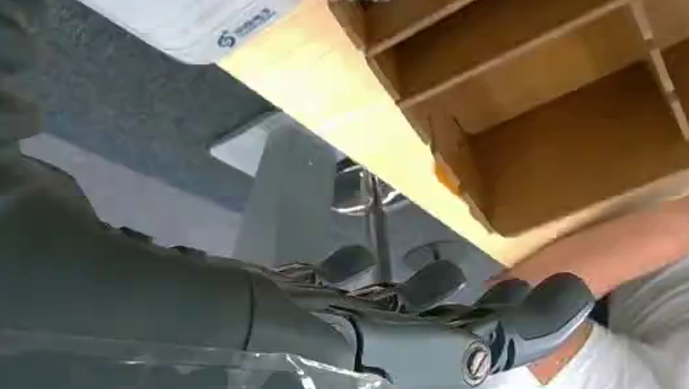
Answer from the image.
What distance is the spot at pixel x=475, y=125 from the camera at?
12.3in
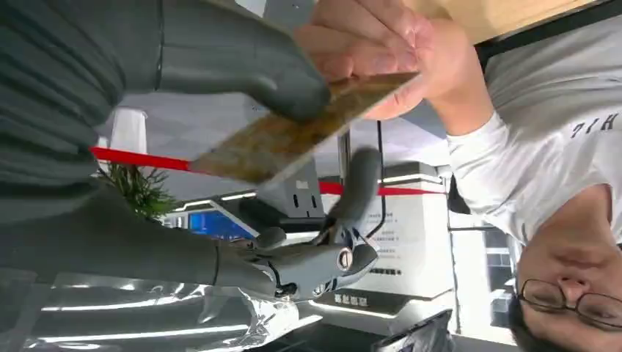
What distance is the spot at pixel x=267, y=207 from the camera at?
45.5in
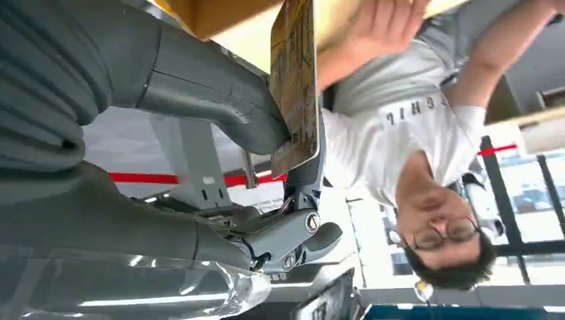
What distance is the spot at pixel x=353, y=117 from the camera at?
30.4in
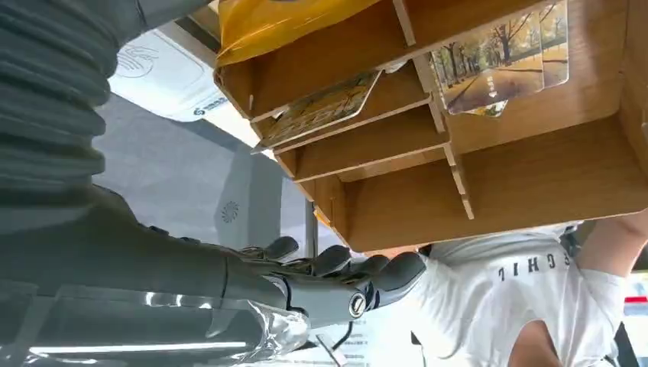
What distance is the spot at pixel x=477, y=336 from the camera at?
26.7in
